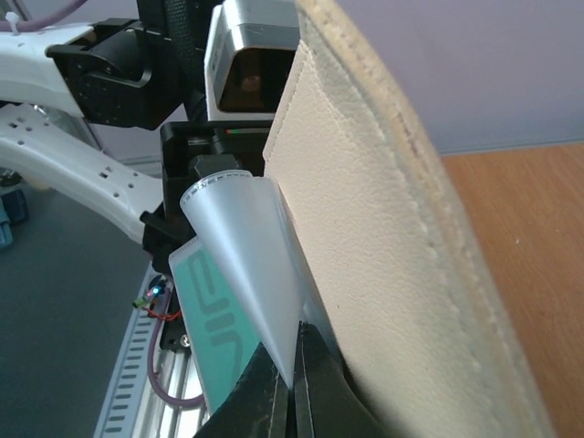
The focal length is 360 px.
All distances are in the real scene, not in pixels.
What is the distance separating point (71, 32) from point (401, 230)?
12.35 inches

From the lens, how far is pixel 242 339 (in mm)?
112

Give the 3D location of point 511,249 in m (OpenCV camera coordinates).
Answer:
(0.298, 0.045, 0.478)

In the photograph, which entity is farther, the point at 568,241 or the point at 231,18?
the point at 568,241

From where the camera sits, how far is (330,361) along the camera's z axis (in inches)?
2.77

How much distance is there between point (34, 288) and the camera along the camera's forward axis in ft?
1.714

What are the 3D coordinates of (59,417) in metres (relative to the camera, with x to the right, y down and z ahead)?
(-0.254, 0.222, 0.392)

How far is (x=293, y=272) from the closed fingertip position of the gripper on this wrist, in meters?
0.021

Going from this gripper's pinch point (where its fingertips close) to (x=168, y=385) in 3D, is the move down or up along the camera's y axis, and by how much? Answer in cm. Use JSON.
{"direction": "down", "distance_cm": 15.8}

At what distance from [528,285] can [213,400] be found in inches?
17.90

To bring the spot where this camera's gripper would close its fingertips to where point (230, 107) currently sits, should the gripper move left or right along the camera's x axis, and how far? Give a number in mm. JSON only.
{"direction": "left", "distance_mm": 27}

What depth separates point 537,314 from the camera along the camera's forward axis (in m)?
0.412

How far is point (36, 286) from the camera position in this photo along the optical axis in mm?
525

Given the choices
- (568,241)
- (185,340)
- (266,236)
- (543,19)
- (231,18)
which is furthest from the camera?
(543,19)

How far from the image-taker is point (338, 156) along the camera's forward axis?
2.85 inches

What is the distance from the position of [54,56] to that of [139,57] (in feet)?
0.195

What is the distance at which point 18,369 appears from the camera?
17.22 inches

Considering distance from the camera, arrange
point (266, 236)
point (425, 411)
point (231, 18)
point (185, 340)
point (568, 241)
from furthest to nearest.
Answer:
point (568, 241) → point (185, 340) → point (231, 18) → point (266, 236) → point (425, 411)

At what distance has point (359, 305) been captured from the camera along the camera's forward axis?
0.077 m

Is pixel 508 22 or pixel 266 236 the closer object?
pixel 266 236

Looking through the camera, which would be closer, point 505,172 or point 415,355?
point 415,355

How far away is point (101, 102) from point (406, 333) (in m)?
0.266

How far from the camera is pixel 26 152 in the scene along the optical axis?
1.192 feet

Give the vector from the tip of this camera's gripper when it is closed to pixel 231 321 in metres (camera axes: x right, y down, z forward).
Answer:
(-0.019, 0.000, 0.021)

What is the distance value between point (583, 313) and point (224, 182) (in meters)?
0.487

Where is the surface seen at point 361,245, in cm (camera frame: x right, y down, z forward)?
(1.5, 0.6, 7.2)

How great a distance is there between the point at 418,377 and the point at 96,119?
0.286 m
